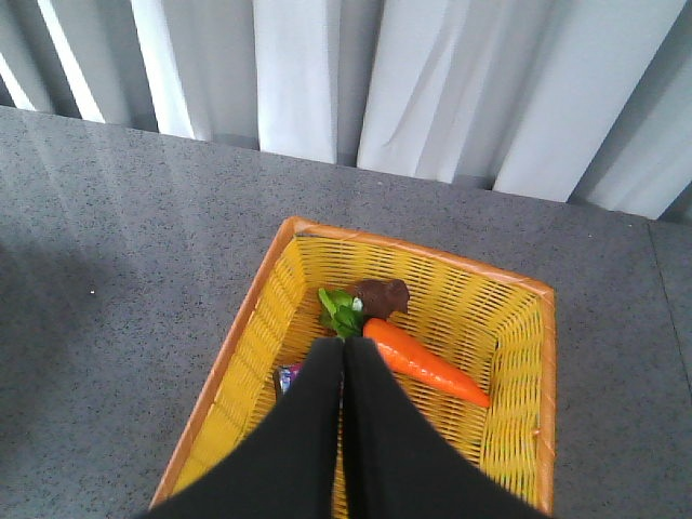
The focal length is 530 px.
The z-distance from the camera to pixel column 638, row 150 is 0.621 meters.
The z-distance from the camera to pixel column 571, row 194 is 0.705 meters.
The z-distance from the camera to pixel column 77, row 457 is 0.462 meters.
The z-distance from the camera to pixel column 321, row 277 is 0.568 meters.
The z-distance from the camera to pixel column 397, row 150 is 0.664 meters.
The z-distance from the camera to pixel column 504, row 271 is 0.536 meters.
